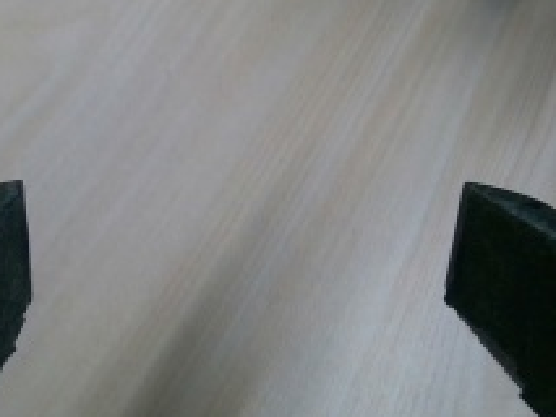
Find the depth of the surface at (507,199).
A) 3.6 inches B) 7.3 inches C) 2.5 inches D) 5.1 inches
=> A
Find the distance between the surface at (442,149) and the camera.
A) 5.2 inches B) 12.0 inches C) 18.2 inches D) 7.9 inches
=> D
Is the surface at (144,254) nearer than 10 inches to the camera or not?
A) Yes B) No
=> A
